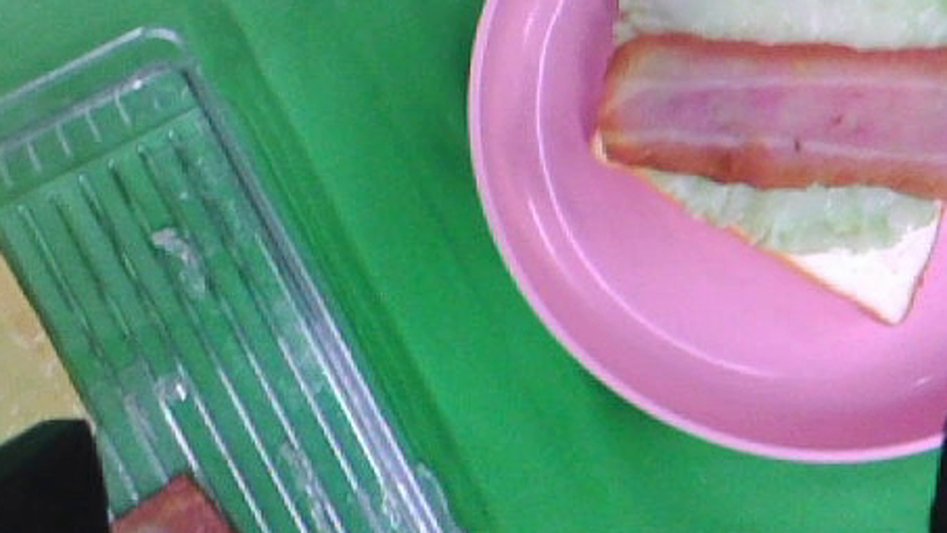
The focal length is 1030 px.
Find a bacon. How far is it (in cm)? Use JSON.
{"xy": [925, 122], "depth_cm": 30.5}
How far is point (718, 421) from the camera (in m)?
0.308
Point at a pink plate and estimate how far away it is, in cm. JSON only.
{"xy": [720, 341], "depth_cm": 32.9}
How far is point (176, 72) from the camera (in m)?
0.338
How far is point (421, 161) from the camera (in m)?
0.337
